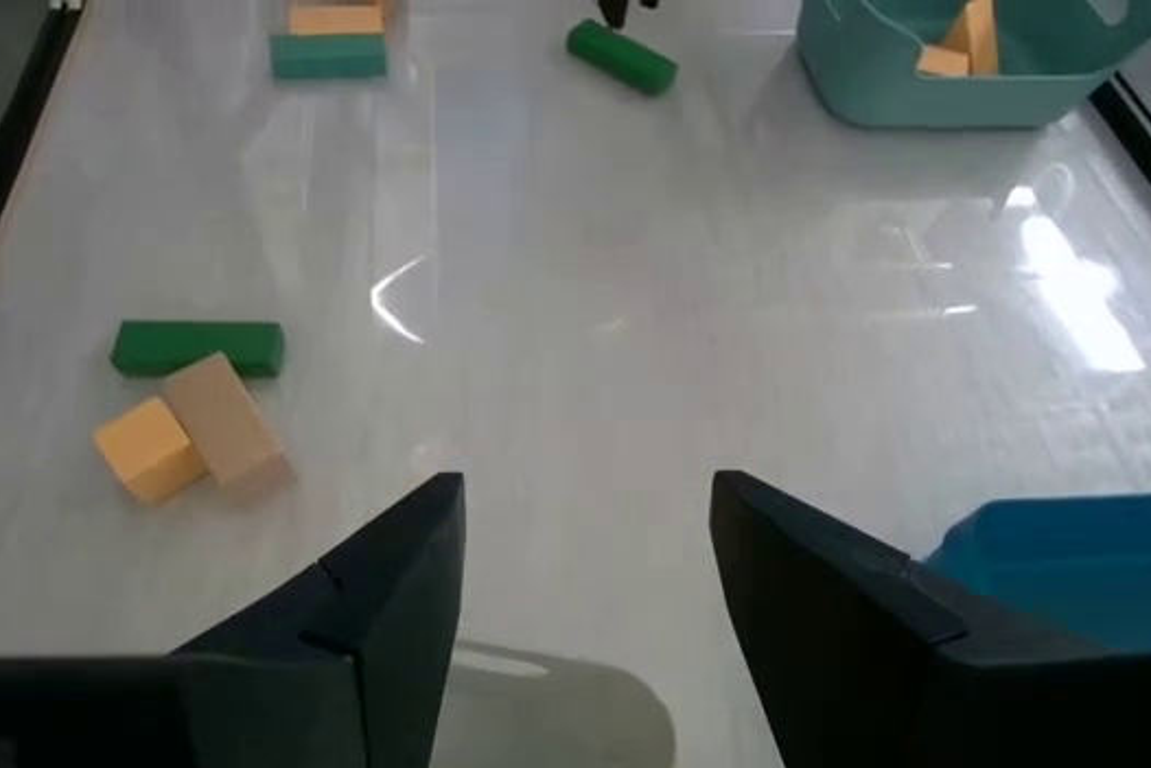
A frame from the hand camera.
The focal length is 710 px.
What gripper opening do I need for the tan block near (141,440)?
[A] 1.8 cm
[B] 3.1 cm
B
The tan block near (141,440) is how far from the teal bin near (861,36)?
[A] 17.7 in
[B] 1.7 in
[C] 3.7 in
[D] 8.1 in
A
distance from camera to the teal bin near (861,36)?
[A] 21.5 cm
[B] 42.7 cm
B
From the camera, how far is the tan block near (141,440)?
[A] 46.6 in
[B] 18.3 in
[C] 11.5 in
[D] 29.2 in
C
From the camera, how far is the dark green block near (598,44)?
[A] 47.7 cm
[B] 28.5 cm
A
